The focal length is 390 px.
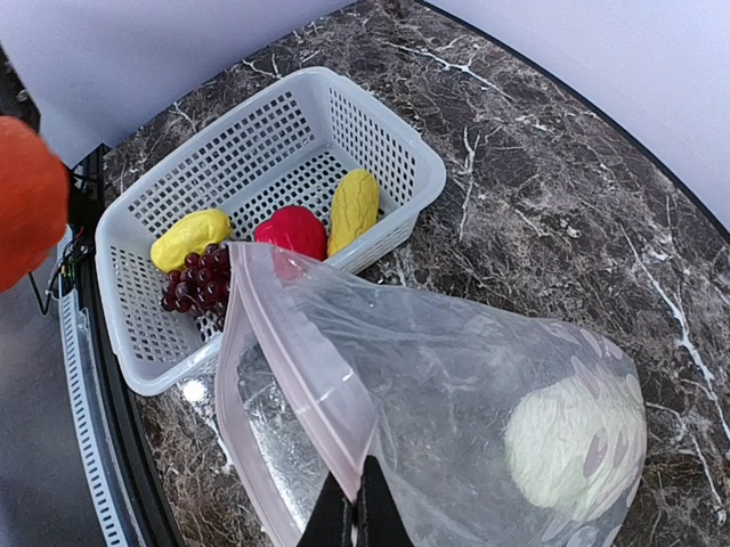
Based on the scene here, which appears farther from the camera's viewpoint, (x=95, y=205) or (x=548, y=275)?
(x=95, y=205)

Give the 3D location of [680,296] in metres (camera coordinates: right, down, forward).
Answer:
(0.341, 0.024, 0.310)

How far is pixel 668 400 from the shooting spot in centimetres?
27.6

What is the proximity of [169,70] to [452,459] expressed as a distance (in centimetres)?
80.3

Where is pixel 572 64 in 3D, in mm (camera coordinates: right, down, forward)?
(312, -301, 446)

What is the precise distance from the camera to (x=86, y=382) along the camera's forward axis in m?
0.440

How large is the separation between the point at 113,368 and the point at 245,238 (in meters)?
0.251

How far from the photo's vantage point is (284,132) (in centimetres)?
47.0

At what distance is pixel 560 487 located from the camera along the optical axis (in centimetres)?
23.6

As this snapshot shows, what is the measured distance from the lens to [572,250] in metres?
0.364

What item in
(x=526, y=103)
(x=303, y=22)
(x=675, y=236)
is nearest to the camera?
(x=675, y=236)

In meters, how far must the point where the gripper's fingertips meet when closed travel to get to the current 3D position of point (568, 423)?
0.234

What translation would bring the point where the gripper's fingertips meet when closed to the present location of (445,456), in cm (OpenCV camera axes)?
(6.6, 8.1, 16.6)

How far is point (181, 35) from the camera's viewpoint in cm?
60.6

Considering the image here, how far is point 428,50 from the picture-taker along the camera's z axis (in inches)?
21.81

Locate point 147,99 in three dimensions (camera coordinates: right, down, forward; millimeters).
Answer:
(-426, -360, 674)

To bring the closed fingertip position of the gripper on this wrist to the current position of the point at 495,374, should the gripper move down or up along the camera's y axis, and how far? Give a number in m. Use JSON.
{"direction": "down", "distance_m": 0.027}

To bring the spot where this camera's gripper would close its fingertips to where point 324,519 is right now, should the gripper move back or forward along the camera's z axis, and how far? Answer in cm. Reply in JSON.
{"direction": "back", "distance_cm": 2.8}

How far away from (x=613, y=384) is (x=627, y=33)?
1.319ft

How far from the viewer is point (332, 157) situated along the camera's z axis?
0.489 metres

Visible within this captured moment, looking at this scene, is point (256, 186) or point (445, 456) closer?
point (445, 456)

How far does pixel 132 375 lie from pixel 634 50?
2.121ft

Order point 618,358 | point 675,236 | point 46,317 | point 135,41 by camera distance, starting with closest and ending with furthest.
point 618,358, point 675,236, point 46,317, point 135,41

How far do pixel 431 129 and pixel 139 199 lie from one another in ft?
1.245

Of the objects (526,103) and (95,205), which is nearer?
(526,103)

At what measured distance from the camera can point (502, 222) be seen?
0.397 metres

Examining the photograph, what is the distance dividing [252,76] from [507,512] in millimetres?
734
